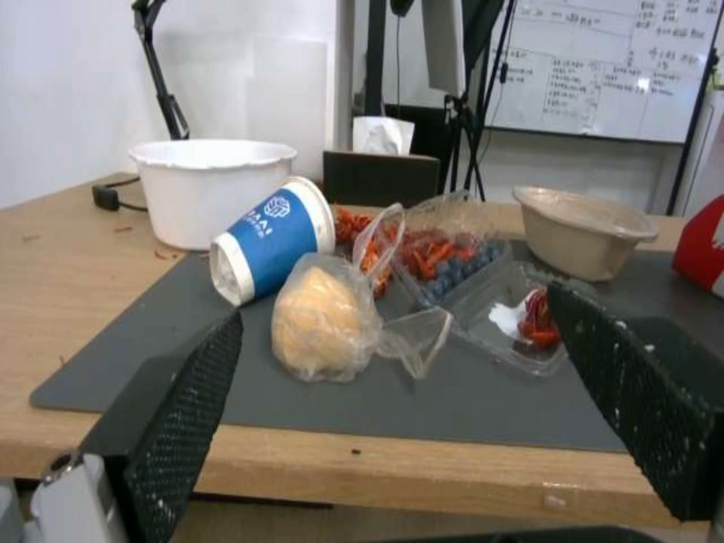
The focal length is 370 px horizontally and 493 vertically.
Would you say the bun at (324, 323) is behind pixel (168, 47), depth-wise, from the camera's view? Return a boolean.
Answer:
False
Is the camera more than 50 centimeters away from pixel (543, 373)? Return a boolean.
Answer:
False
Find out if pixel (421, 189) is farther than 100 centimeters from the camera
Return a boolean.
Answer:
False
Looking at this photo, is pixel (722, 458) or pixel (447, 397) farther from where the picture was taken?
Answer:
Pixel (447, 397)
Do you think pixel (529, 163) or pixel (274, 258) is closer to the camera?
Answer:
Pixel (274, 258)
